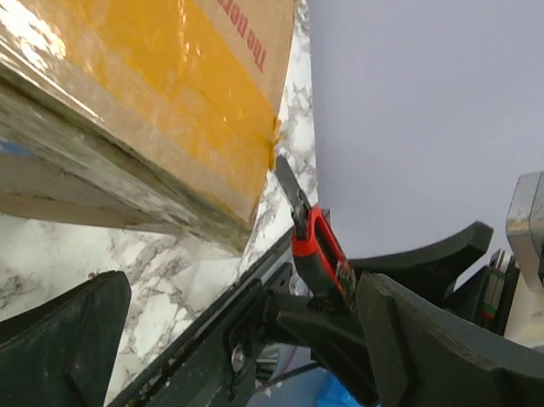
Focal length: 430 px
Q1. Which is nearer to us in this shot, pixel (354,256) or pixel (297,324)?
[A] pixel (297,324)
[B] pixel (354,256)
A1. [A] pixel (297,324)

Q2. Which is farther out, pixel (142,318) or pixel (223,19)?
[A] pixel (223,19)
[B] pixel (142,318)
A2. [B] pixel (142,318)

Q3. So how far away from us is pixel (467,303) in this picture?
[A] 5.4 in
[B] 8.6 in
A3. [B] 8.6 in

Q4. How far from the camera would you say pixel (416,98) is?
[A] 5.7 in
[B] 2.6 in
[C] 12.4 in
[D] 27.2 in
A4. [D] 27.2 in

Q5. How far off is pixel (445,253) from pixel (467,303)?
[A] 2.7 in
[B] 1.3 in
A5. [B] 1.3 in

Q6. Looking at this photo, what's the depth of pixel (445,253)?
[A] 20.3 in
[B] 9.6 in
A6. [B] 9.6 in

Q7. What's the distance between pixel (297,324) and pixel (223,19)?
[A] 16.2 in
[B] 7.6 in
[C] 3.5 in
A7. [B] 7.6 in

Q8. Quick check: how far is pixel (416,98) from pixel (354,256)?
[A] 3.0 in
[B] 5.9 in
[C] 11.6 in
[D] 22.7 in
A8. [C] 11.6 in

